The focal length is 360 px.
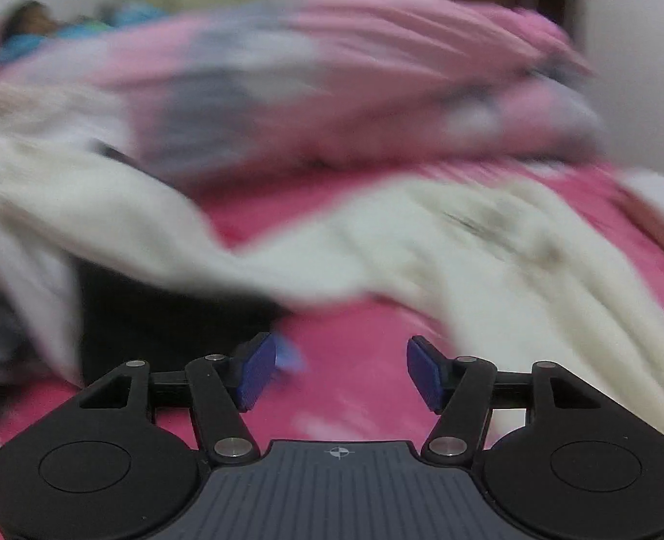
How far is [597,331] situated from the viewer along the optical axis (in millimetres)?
288

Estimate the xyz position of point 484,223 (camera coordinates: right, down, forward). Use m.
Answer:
(0.205, -0.062, 0.456)

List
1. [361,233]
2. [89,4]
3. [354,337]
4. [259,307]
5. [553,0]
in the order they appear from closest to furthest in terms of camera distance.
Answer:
[259,307] < [354,337] < [361,233] < [89,4] < [553,0]

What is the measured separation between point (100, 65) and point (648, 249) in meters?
0.936

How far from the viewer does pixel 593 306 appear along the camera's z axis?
0.313 meters

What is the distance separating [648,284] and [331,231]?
46.1 centimetres

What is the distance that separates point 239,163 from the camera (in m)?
0.535

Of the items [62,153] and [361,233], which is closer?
[62,153]

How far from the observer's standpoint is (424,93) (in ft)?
1.931

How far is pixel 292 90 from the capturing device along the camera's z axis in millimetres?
479

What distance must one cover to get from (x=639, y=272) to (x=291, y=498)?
0.574m

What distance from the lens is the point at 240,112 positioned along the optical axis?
1.547ft

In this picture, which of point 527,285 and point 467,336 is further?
point 527,285

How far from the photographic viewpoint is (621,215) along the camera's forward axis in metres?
0.546

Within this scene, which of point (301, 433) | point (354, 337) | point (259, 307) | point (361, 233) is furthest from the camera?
point (361, 233)

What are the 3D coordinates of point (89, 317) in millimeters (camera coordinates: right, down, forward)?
(-208, 42, 258)

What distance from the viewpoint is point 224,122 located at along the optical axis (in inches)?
18.58

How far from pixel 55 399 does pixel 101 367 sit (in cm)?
7.4

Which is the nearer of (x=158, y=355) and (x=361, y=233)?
(x=158, y=355)

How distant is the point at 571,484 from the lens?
0.047 metres

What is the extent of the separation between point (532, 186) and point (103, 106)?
0.621 meters

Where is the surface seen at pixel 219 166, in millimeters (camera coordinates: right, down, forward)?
(-170, -155, 517)

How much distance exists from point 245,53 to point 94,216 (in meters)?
0.328
